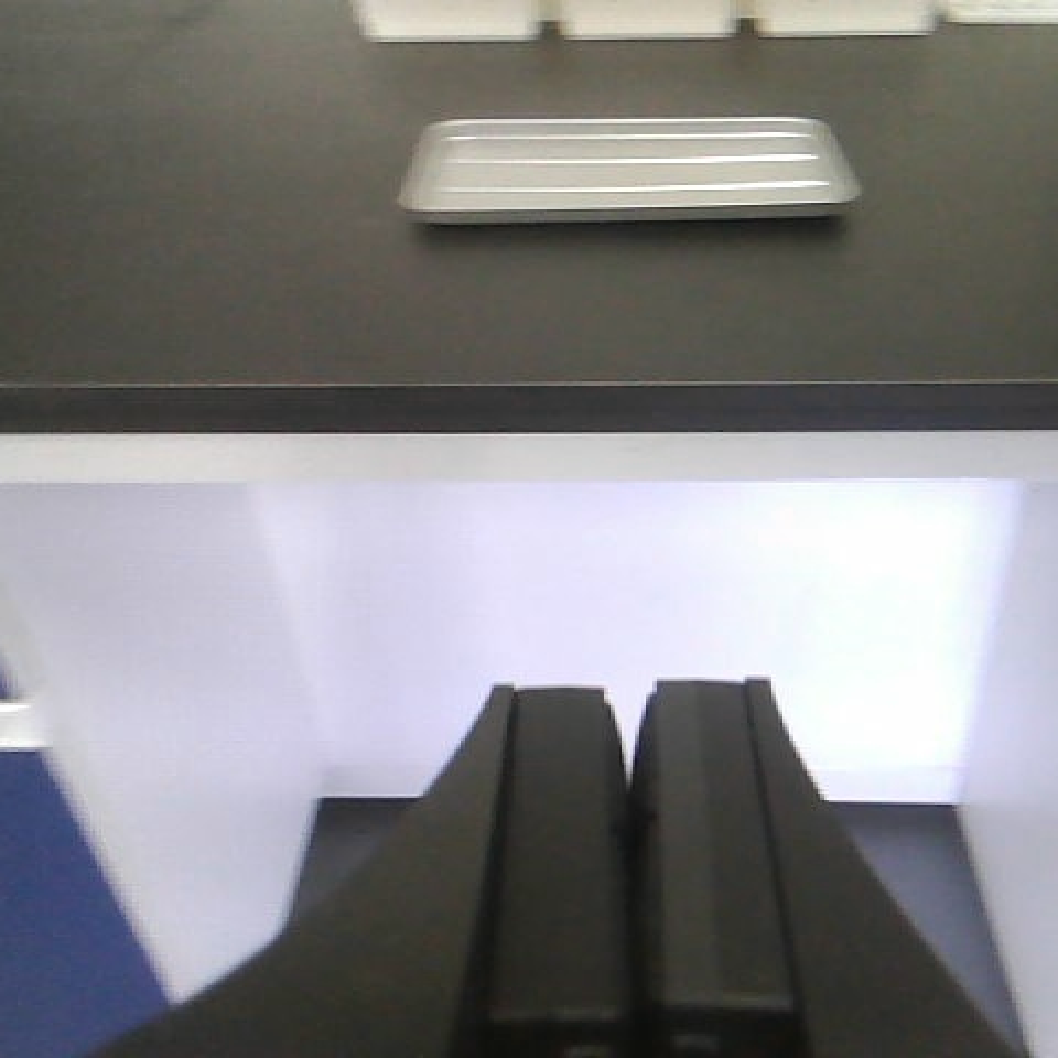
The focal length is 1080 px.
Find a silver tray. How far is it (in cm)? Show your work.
Position in the image: (560, 166)
Endpoints: (408, 172), (849, 168)
Span in pixels = sqrt((849 - 408)**2 + (172 - 168)**2) = 441 px
True span ~ 24.7 cm
Depth = focal length * true span / span in pixels = 1080 * 24.7 / 441 = 60.5 cm
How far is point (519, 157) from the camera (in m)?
0.623
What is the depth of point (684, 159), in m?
0.613
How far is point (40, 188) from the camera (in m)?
0.597
